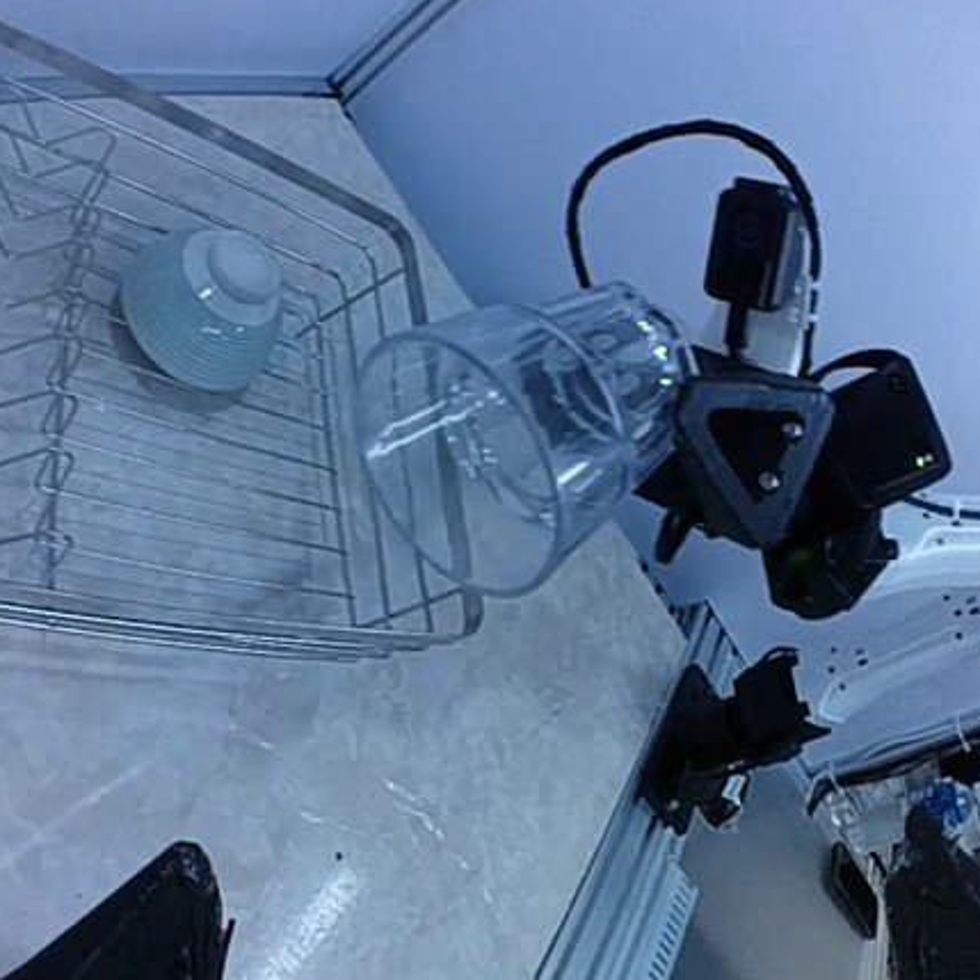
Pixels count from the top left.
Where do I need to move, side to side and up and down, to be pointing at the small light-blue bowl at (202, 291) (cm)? 19.2 centimetres to the left, 0.2 centimetres up
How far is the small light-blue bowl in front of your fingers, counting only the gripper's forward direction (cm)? 36.8 centimetres
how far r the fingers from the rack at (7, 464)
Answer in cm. 38.7 centimetres
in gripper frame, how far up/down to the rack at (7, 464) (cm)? 5.9 centimetres down
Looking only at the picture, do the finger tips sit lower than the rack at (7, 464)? yes
